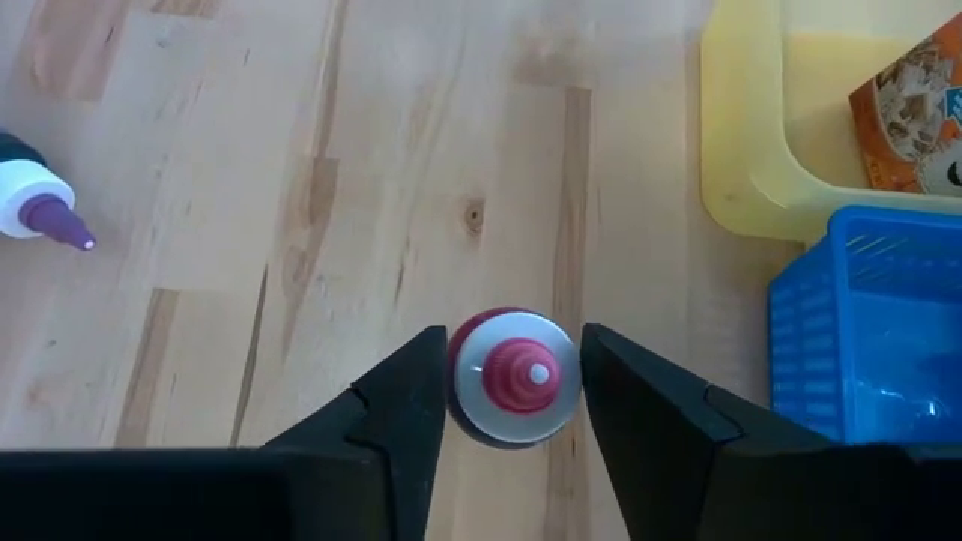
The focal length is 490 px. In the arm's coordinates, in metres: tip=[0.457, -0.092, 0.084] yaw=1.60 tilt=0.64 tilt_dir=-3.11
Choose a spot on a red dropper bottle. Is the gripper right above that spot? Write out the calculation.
Red dropper bottle: at (513, 377)
Spot straight below the gripper: (527, 351)
Offset right in the picture ≈ -0.003 m
Offset up in the picture ≈ -0.006 m
Picture right, in the arm's axes = (cos(yaw), sin(yaw)) = (cos(1.60), sin(1.60)) = (-0.029, 1.000)
Picture up, in the arm's axes = (-sin(yaw), cos(yaw)) = (-1.000, -0.029)
Move = offset right · picture right + offset up · picture up = -0.003 · (-0.029, 1.000) + (-0.006) · (-1.000, -0.029) = (0.006, -0.003) m
New position = tip + move = (0.457, -0.092) + (0.006, -0.003) = (0.463, -0.095) m
Length of the move = √(0.006² + (-0.003)²) = 0.007 m
Lined up (within 0.02 m)? 0.007 < 0.02, so yes
